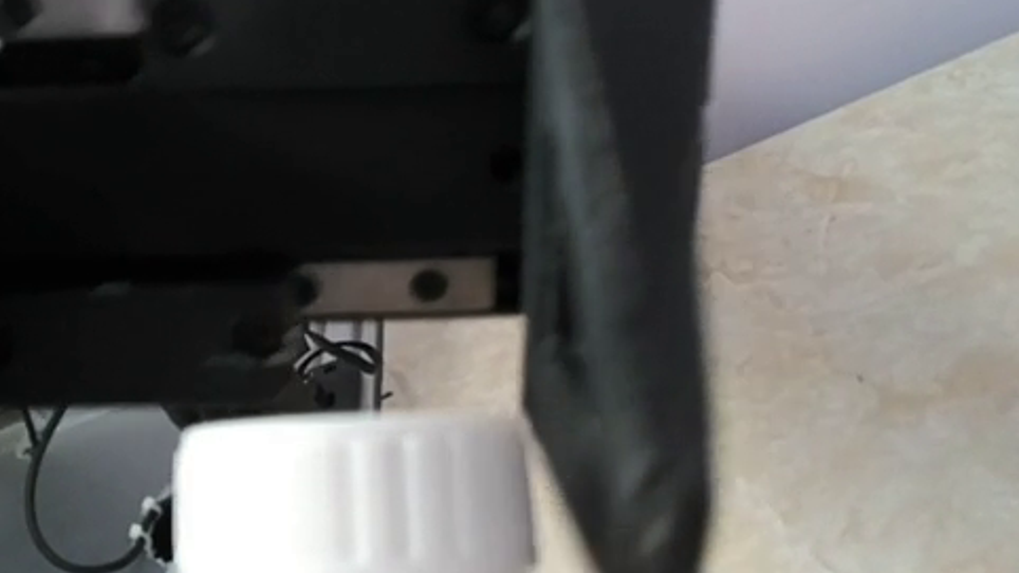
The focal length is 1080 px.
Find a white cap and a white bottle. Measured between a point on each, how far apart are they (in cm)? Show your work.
White cap: pixel (305, 504), depth ≈ 7.6 cm
White bottle: pixel (356, 546), depth ≈ 7.4 cm
Gap across the image ≈ 0.4 cm
Depth gap = 7.6 - 7.4 = 0.2 cm
Total distance = √(gap across the image² + depth gap²) = √(0.4² + 0.2²) = 0.4 cm
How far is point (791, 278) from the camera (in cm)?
56.5
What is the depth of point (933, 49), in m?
0.719
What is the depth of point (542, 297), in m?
0.133
